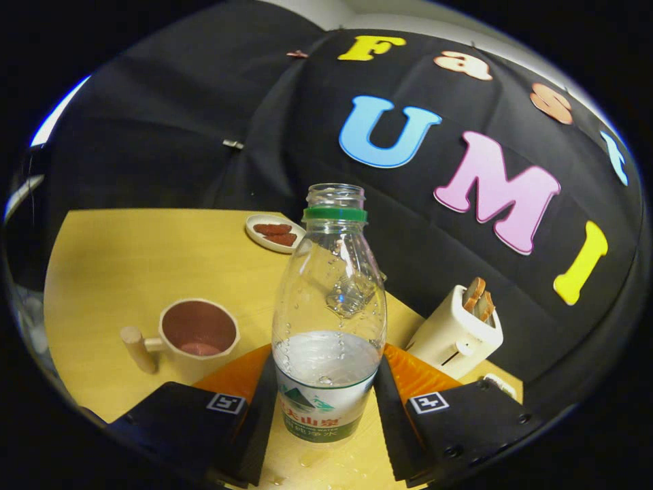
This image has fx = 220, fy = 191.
When you look at this picture and think about how far things are from the camera, which would you say is nearer, pixel 163,173 or pixel 483,305? Reply in plain English. -> In the comparison between pixel 163,173 and pixel 483,305, the closer to the camera is pixel 483,305.
Along the viewing direction, how far away is the toaster? (in inches) Reply in plain English. -> Relative to the camera, the toaster sits at a depth of 9.7 inches.
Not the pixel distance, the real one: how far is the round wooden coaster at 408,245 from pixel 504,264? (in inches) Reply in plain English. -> This photo doesn't show any round wooden coaster.
For pixel 272,369 and pixel 395,222, which is farther from the camera? Reply in plain English. -> Between pixel 272,369 and pixel 395,222, the object deeper in the scene is pixel 395,222.
Where in the image do you see the bottle, and how far from the camera (in inches)? -> 328,320, 3.7 inches
